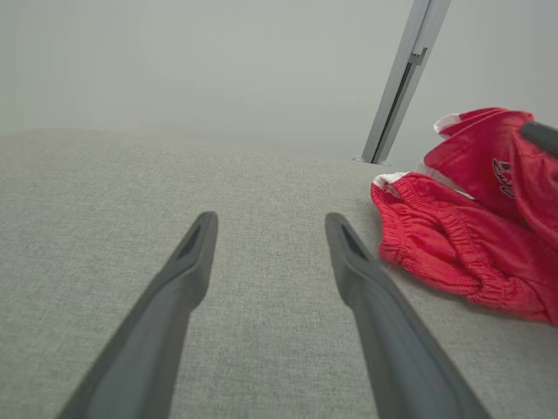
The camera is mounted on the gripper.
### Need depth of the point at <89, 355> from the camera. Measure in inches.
Approximately 6.0 inches.

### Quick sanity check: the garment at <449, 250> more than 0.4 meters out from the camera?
no

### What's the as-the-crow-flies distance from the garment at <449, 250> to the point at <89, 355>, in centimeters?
~24.4 centimeters

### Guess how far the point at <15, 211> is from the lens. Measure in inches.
9.1 inches or so.

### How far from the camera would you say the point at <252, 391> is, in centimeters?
It's 15.0 centimeters away.

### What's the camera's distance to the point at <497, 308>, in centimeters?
Depth: 20.2 centimeters.

